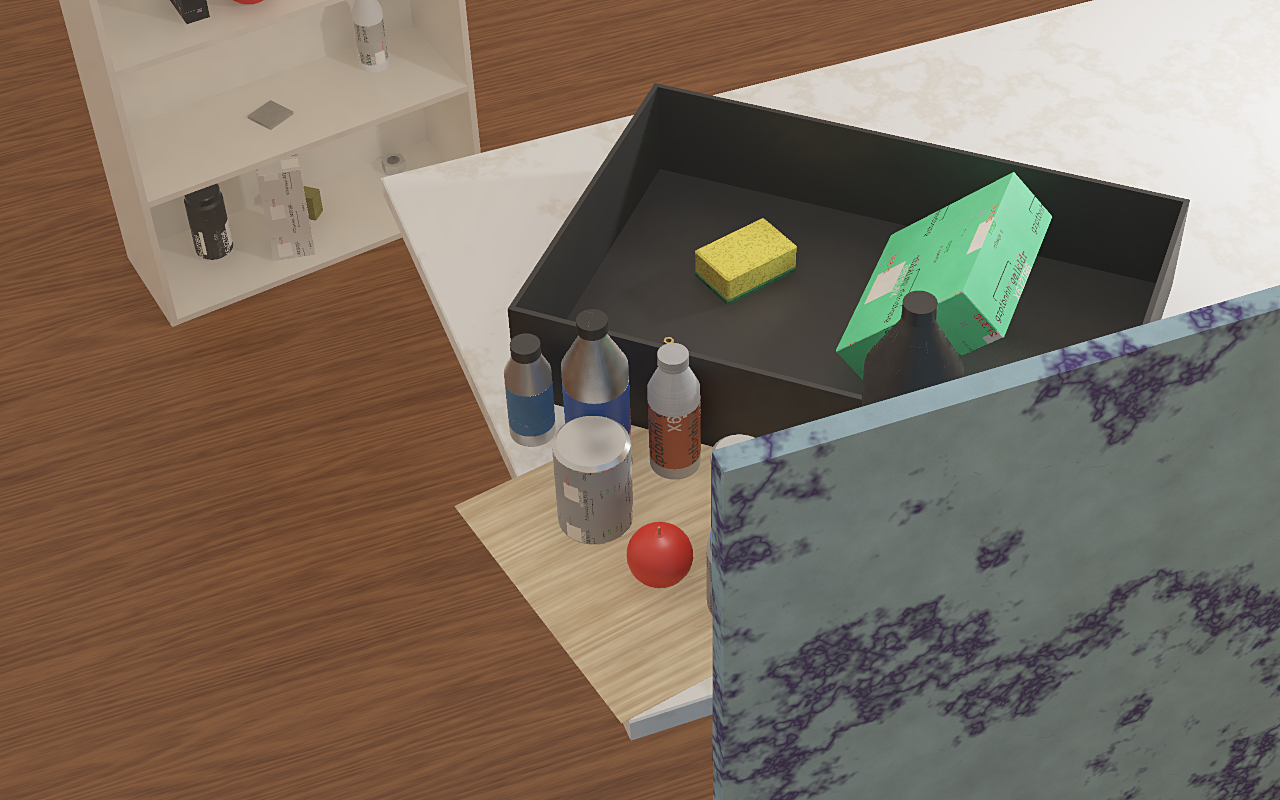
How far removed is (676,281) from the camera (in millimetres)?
2258

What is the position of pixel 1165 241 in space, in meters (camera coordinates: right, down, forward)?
(0.558, -0.168, 2.192)

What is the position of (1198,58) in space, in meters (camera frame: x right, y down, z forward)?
(0.683, -0.418, 2.526)

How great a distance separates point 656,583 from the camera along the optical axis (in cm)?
192.7

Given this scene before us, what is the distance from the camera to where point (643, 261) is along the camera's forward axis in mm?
2283

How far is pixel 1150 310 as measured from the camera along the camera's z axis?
6.671 ft

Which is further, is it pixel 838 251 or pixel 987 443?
pixel 838 251

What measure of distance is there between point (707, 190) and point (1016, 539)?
1008 mm

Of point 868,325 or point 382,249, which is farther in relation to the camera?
point 382,249

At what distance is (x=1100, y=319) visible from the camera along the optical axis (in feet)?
7.207

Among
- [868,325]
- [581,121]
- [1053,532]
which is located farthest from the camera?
[581,121]

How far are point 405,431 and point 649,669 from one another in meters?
1.460

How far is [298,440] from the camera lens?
3.274 m

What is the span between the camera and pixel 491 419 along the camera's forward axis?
6.962 ft

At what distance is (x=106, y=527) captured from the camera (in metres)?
3.154

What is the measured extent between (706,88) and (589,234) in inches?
68.53

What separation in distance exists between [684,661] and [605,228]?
0.573m

